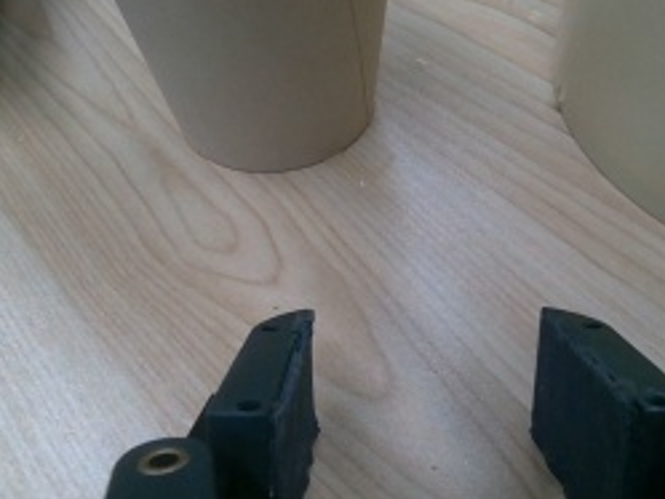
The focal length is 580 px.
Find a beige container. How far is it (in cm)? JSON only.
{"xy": [260, 60], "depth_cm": 11.6}
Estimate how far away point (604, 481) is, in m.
0.072
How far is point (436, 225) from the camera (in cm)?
13.5
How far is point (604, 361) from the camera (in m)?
0.075
